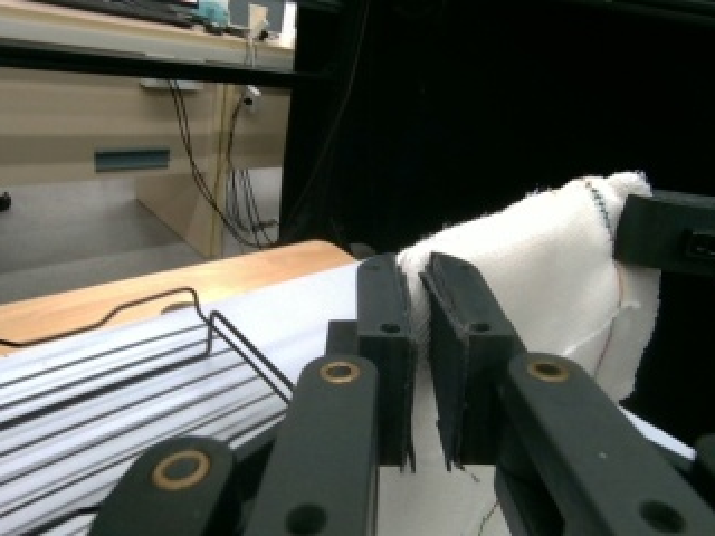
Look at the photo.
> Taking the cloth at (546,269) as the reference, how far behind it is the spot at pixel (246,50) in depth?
About 133.0 cm
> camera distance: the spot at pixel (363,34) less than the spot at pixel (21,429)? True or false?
False
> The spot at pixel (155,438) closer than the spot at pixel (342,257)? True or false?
True
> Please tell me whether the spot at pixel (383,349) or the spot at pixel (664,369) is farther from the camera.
The spot at pixel (664,369)
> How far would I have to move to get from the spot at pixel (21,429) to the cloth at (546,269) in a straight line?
About 32.4 cm
